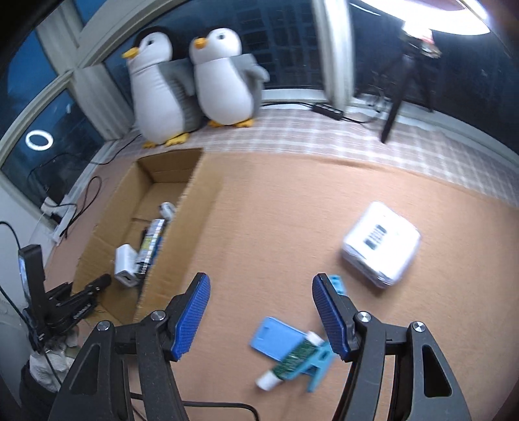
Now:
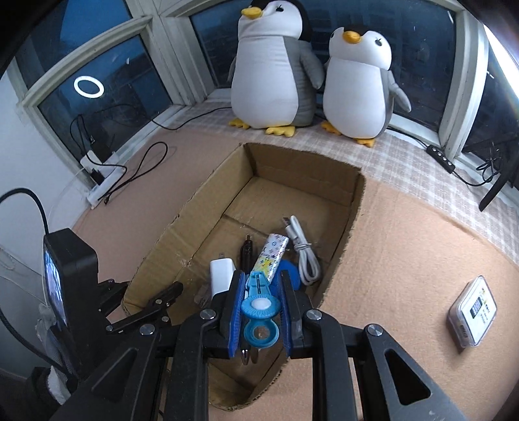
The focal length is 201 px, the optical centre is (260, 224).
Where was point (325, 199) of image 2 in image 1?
hidden
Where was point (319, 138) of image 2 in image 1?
[206, 135]
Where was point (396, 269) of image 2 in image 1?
[262, 221]
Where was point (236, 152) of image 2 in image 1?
[131, 169]
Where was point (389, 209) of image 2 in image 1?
[257, 172]
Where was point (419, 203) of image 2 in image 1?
[292, 157]
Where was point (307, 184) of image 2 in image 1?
[183, 175]
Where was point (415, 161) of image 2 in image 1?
[296, 123]
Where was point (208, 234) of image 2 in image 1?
[124, 235]
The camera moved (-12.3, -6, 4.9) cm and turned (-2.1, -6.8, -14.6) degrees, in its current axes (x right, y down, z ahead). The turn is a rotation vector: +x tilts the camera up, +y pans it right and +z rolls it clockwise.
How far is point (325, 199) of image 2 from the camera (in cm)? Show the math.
In image 1: hidden, so can't triangulate
Depth by eye ≈ 24.9 cm
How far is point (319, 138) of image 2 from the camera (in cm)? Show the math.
In image 1: (206, 135)
Lens distortion: too large to triangulate
Depth by eye ≈ 33.0 cm
